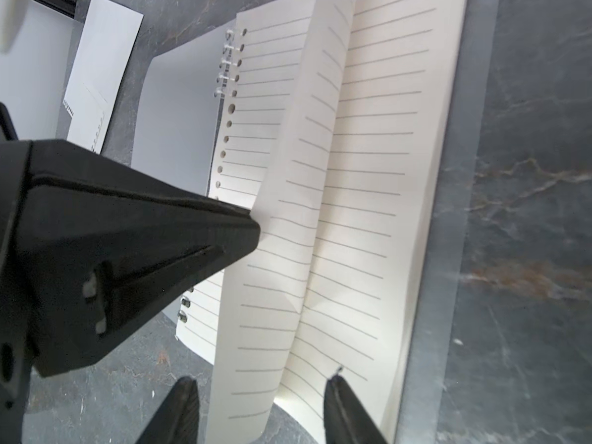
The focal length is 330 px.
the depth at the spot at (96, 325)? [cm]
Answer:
10.7 centimetres.
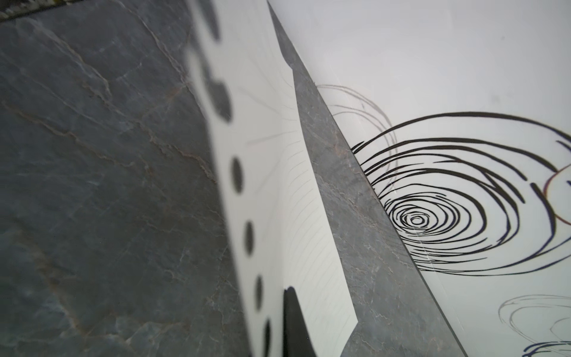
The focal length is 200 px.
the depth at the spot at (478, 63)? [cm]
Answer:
17.7 centimetres.
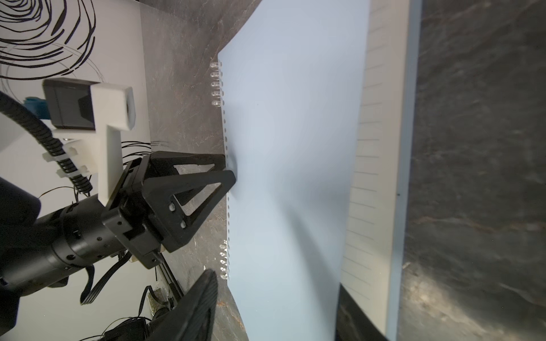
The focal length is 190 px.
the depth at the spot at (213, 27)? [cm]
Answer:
22.7 centimetres.
